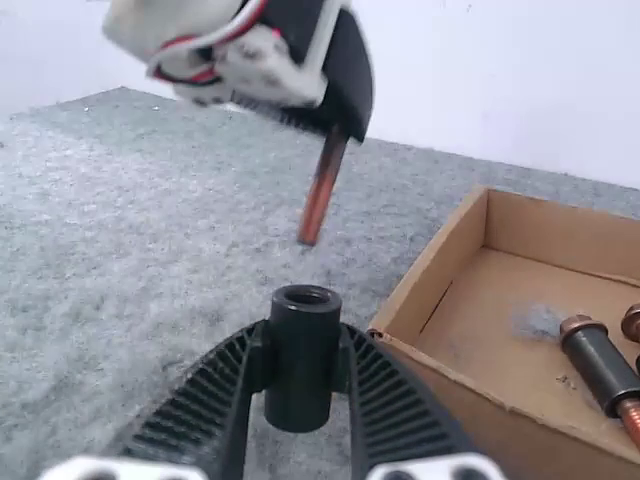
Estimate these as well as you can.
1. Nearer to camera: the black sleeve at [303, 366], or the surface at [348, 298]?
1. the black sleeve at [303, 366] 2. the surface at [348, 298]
1.
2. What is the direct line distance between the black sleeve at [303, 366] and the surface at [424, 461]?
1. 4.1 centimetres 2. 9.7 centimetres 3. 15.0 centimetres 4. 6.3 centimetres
1.
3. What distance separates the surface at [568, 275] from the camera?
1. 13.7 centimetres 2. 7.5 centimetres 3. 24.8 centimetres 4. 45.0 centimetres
3.
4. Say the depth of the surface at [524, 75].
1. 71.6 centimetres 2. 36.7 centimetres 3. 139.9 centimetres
2.
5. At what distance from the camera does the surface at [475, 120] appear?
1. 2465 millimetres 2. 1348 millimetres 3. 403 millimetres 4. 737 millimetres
3.
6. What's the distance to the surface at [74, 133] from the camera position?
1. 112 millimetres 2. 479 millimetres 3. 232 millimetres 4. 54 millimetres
2.
